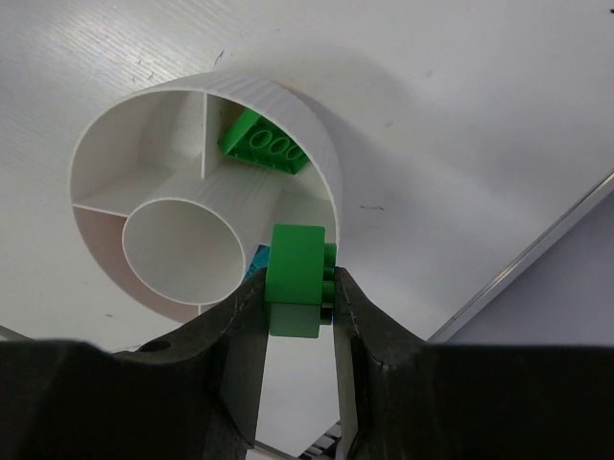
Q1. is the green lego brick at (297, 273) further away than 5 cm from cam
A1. yes

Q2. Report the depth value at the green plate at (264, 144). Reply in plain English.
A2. Approximately 20.6 cm.

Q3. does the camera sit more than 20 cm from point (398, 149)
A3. yes

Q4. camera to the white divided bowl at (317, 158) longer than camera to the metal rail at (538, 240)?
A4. no

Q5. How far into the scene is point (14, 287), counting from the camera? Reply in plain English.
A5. I'd estimate 37.4 cm.

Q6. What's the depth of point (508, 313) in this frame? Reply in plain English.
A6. Close to 32.5 cm.

